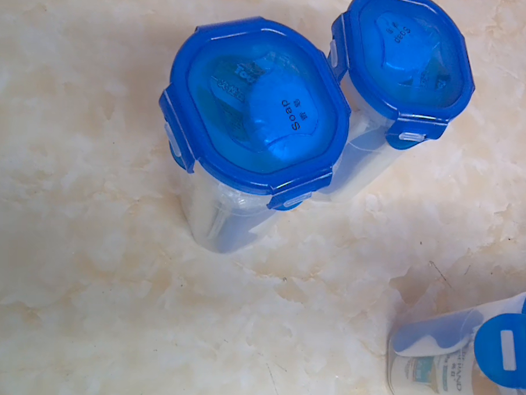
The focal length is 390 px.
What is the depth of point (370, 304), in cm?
33.7
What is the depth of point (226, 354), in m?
0.29
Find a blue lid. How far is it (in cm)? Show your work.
Location: (254, 106)
Edges: (171, 70), (343, 146)
Apparent size = √((343 − 171)² + (146 − 70)²) = 188 px
Actual size ≈ 8.4 cm
Distance from the camera = focal length × actual size / apparent size = 390 × 8.4 / 188 = 17.4 cm
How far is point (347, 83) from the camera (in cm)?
21.2
